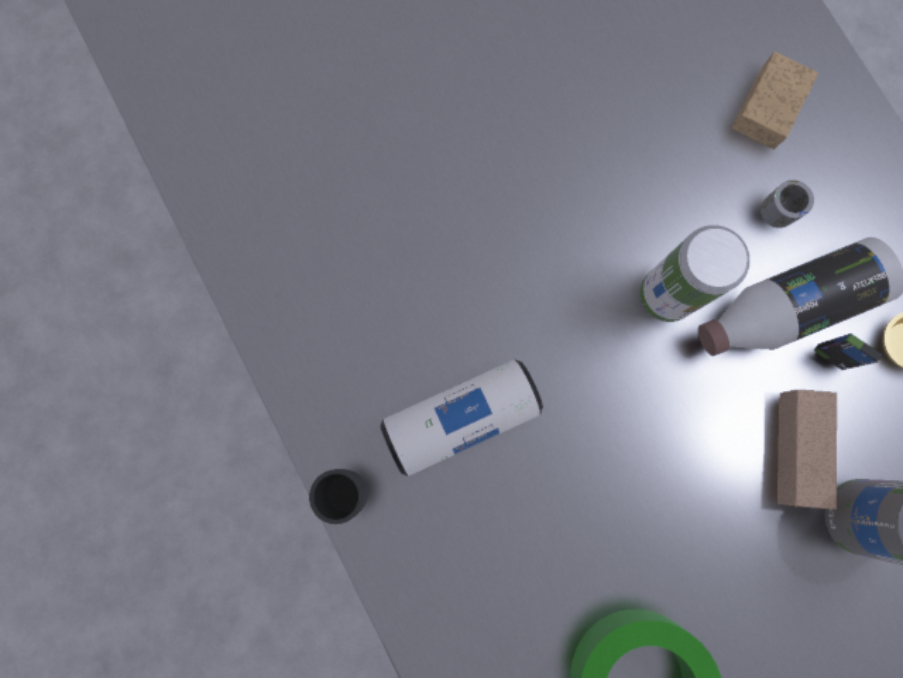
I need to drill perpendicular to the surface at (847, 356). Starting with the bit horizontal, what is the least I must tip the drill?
0 deg
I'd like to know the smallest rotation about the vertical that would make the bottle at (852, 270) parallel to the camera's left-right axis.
22 deg
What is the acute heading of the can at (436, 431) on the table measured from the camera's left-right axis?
25 deg
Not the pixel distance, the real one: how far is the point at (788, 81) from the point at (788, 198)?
0.11 metres
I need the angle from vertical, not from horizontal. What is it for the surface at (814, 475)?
90 deg
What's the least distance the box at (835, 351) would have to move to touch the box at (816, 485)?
0.03 metres
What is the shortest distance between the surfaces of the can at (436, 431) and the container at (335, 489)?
0.03 metres
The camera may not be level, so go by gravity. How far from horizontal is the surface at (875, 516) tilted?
90 deg
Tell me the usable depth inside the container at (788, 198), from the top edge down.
0.03 metres
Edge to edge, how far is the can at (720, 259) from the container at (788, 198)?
0.09 metres
